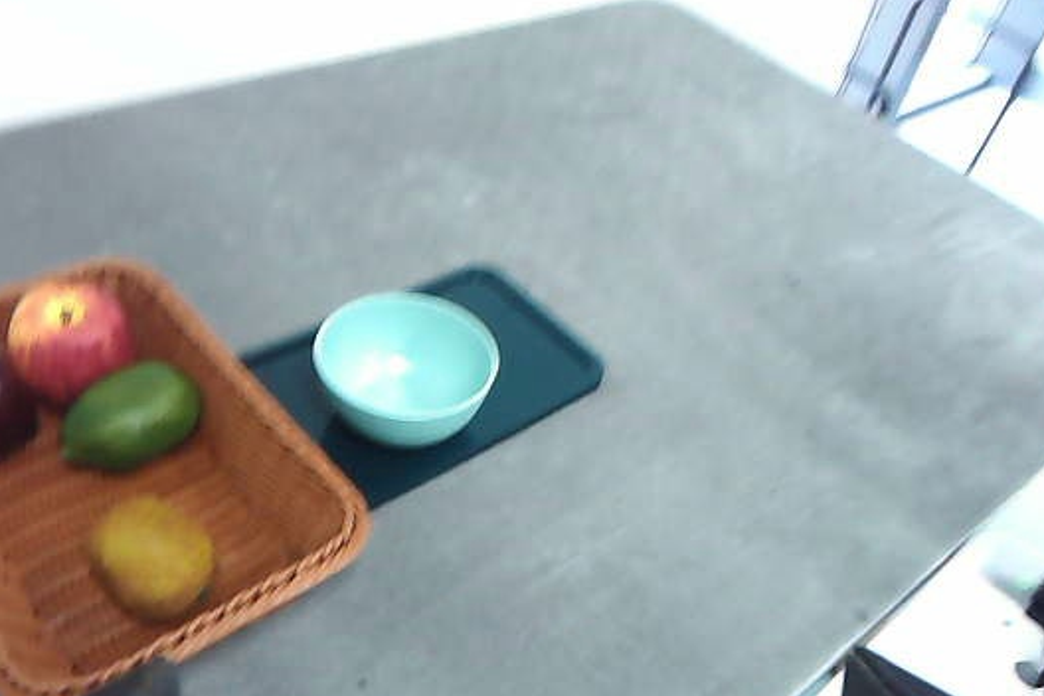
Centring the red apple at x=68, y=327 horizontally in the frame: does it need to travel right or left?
right
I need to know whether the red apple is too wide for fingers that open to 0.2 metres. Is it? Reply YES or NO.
NO
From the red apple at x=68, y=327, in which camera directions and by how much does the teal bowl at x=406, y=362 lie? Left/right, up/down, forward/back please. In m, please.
right by 0.186, down by 0.008 and forward by 0.117
